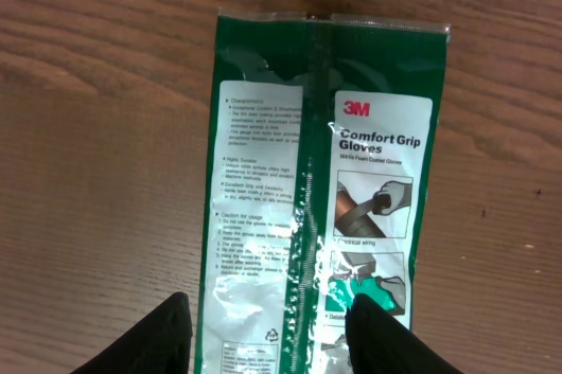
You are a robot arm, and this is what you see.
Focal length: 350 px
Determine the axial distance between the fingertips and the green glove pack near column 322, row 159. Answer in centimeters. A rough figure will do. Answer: 12 cm
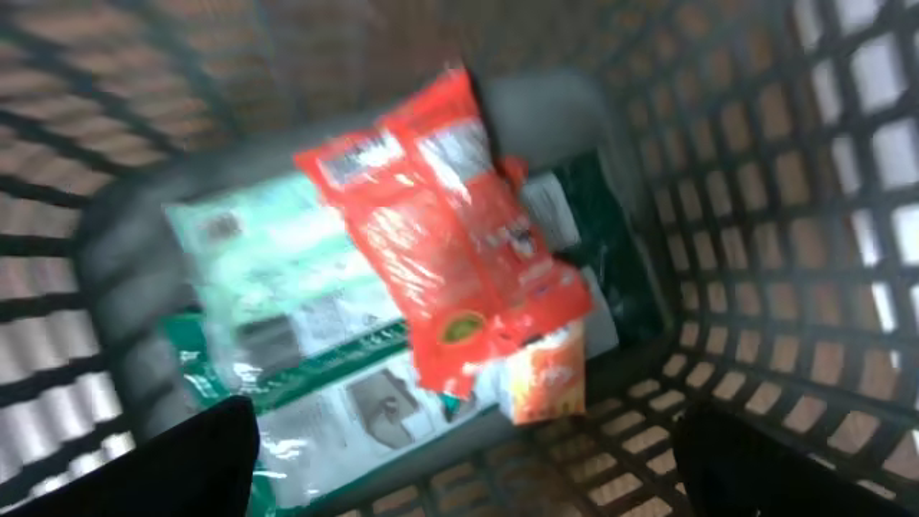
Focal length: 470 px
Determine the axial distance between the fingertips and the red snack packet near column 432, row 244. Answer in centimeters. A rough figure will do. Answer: 16 cm
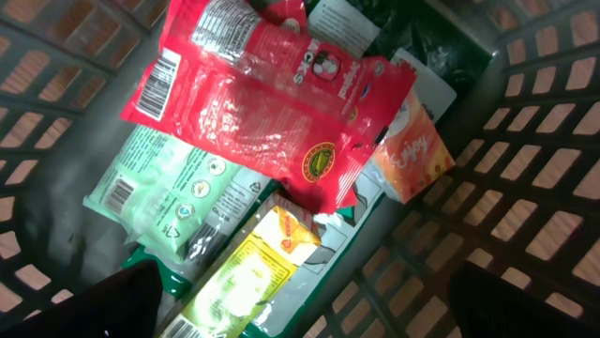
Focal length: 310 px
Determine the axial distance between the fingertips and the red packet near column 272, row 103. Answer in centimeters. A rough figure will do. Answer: 11 cm
